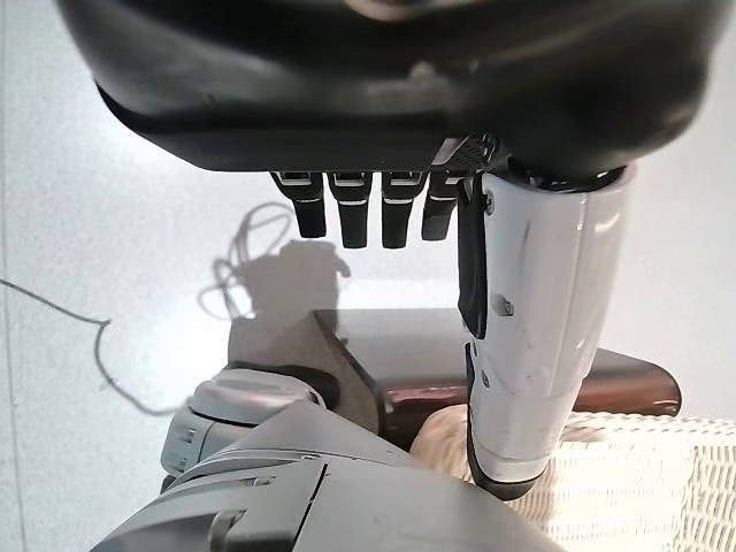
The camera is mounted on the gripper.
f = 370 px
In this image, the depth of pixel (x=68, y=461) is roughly 467mm.
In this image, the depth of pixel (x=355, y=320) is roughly 555mm.
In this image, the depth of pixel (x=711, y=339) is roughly 655mm.
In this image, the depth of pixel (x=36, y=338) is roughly 463mm.
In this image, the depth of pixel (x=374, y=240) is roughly 563mm.
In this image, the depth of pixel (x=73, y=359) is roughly 471mm.
